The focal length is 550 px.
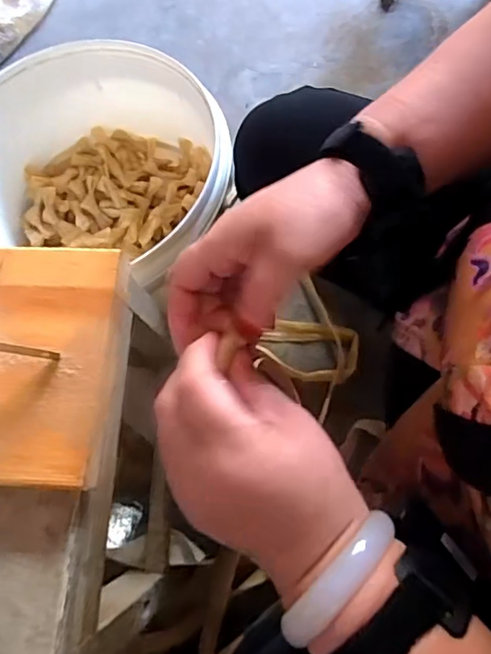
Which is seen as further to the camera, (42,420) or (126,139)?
(126,139)

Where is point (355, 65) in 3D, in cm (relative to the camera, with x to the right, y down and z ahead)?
(20.2, -47.9, 90.1)

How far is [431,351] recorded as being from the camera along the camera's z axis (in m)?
0.375

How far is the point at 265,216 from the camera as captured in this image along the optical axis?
28.9 cm

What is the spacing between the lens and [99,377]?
14.00 inches

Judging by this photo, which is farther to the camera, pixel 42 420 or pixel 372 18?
pixel 372 18

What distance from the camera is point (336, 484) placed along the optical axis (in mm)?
302

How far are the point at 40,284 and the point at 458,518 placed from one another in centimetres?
29.6

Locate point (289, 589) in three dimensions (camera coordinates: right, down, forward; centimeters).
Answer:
(2.2, 11.5, 30.5)

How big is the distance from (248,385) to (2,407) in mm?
152

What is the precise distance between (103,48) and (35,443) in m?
0.434

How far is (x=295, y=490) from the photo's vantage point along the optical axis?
0.958 ft

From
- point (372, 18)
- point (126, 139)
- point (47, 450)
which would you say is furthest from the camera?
point (372, 18)

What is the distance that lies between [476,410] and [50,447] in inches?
9.30

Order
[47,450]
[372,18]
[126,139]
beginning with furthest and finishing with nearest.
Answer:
[372,18] > [126,139] > [47,450]

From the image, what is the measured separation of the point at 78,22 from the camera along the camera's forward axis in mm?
968

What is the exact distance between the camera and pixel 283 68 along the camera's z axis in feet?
2.984

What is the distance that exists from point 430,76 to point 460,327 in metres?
0.148

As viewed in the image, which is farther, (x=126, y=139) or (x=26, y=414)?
(x=126, y=139)

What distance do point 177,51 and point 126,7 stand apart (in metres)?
0.180

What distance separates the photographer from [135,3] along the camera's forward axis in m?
0.987

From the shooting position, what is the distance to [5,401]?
357 millimetres

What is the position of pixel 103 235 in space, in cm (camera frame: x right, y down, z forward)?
(-17.5, -12.1, 67.2)
